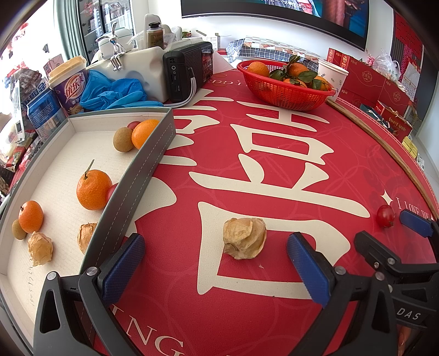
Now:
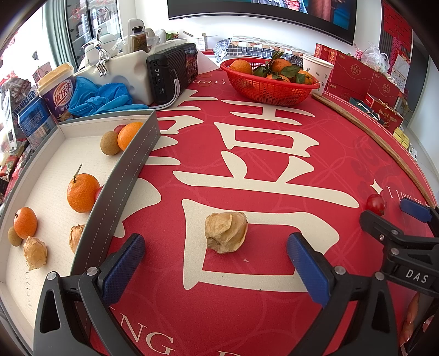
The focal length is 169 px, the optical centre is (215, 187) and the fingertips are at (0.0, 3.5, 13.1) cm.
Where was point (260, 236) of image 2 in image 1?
[276, 243]
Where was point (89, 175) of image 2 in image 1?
[101, 171]
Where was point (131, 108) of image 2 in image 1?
[146, 104]
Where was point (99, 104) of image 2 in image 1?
[112, 99]
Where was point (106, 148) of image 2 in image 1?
[120, 144]
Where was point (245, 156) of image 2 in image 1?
[262, 161]
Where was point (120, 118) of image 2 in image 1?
[134, 114]
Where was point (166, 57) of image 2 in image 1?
[183, 55]
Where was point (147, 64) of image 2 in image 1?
[163, 61]
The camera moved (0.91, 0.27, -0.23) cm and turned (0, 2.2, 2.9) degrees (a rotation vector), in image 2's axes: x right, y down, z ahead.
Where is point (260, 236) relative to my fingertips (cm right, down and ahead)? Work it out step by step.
Same point in image 1: (276, 243)
Lens distortion: too large to triangulate
Estimated depth: about 11.7 cm
Right of the camera: about 3.3 cm
Down from the camera: about 3.7 cm
From the fingertips = (right, down, depth) - fingertips = (3.3, 3.7, 11.7) - (0.0, 3.5, 13.1) = (3.3, 0.2, -1.4) cm
Between the fingers? maybe
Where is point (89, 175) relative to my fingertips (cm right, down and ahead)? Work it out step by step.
Same point in image 1: (101, 171)
Lens distortion: too large to triangulate
Estimated depth: about 11.9 cm
Right of the camera: about -11.2 cm
Down from the camera: about -1.1 cm
From the fingertips = (right, down, depth) - fingertips = (-11.2, -1.1, 11.9) - (0.0, 3.5, 13.1) = (-11.2, -4.6, -1.2) cm
Between the fingers? no
